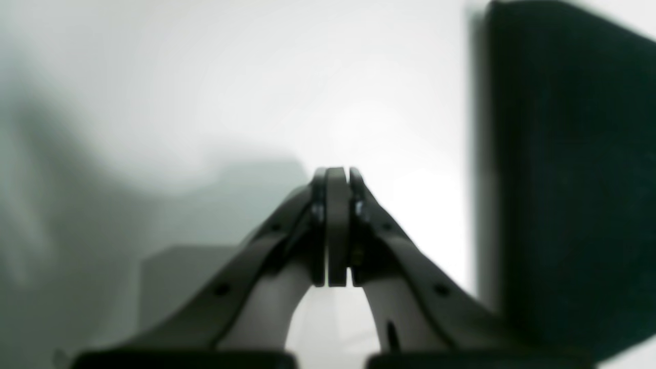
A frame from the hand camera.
Input: Report the point-to-point distance between the point at (449,149) and the point at (615,237). Give it in centimetres. Write numbers in words.
Output: Ten centimetres.
Input: Depth-wise, which is further back, the point at (348,165) or the point at (384,222)?
Output: The point at (348,165).
Input: What's the camera's distance to the point at (158,156)? Give it in centimetres. Write numbers in words.
Output: Fourteen centimetres.
Input: Say the depth of the point at (449,149). Give it in centimetres. Write numbers in words.
Output: Fifteen centimetres.
Input: What's the distance to the point at (615,237) from the camera position? Give it in centimetres. Write numbers in words.
Output: Fifteen centimetres.
Input: distance from camera to the point at (411,75)? Give it in centimetres. Write numbers in words.
Output: Fifteen centimetres.
Input: Give me the depth of the point at (56,43). Give it in centimetres. Write numbers in words.
Output: Fourteen centimetres.
Input: Distance from the point at (56,43) to the point at (384,222)? Give it in centimetres. Write numbers in words.
Output: Eighteen centimetres.
